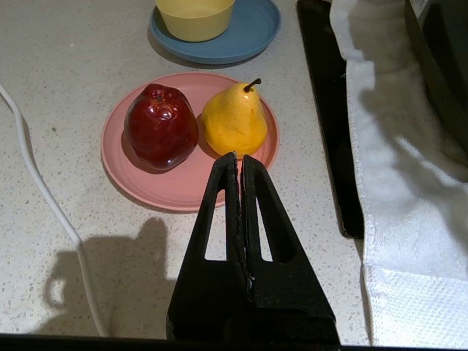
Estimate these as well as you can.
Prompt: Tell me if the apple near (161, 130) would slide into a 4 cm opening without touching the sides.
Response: no

